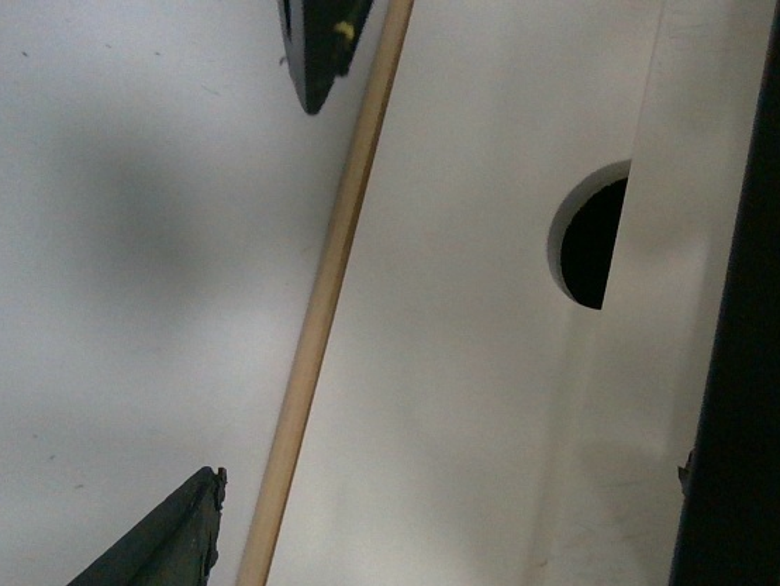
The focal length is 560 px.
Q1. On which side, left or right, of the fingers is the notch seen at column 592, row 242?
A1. I'm going with right.

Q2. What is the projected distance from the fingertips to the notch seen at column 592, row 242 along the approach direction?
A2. 6.6 cm in the pointing direction.

